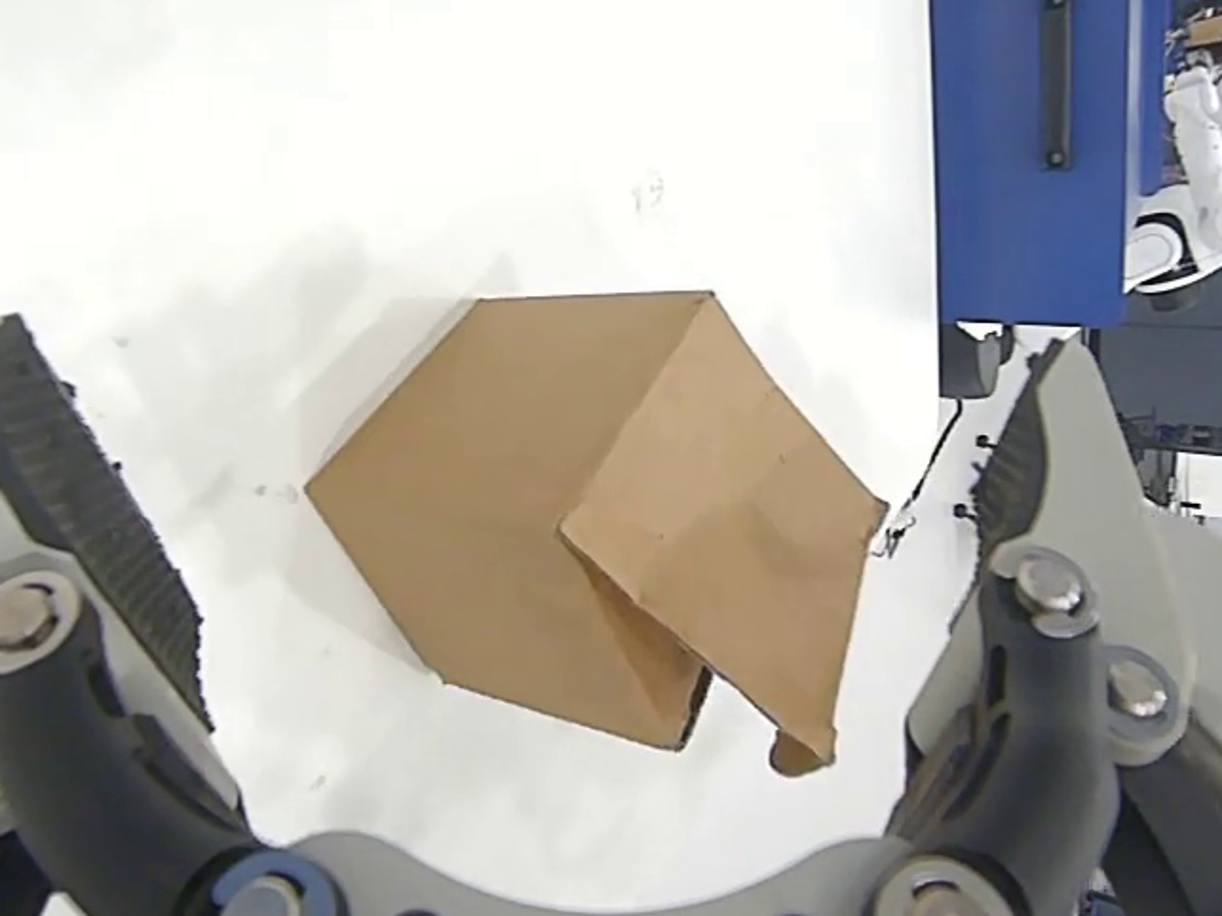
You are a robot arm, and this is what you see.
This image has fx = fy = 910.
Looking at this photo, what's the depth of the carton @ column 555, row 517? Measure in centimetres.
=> The camera is separated from the carton @ column 555, row 517 by 18.2 centimetres.
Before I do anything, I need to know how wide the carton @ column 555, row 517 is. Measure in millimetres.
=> Measured across, the carton @ column 555, row 517 comes to 140 millimetres.
